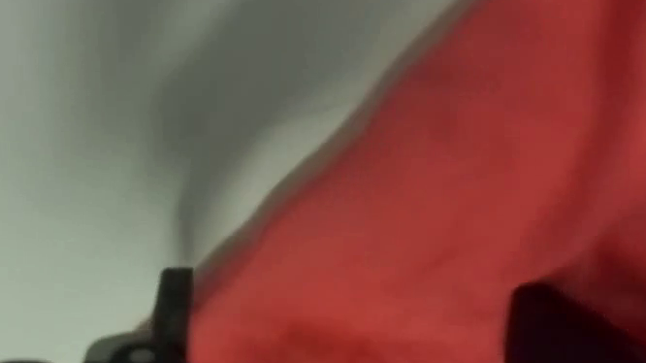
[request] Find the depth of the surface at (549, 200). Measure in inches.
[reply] 6.0
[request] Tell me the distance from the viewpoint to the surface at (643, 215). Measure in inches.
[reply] 5.9
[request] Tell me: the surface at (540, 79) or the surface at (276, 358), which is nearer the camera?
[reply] surface at (540, 79)
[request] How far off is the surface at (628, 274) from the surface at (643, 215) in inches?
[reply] 0.6
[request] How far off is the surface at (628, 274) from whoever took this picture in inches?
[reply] 6.2
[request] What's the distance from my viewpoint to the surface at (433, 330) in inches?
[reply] 6.9
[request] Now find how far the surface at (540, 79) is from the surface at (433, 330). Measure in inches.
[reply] 2.6
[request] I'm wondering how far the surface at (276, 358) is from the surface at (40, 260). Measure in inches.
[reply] 2.7
